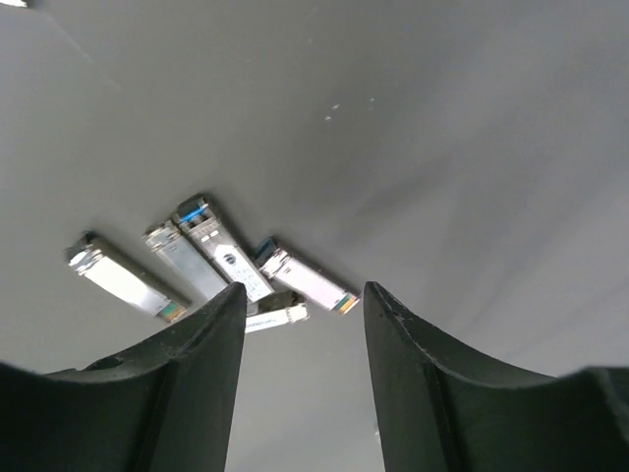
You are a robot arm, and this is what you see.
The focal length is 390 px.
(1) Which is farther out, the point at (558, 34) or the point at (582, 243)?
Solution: the point at (582, 243)
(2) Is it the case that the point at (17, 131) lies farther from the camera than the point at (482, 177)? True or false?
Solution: false
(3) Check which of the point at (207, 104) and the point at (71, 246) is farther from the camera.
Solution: the point at (71, 246)
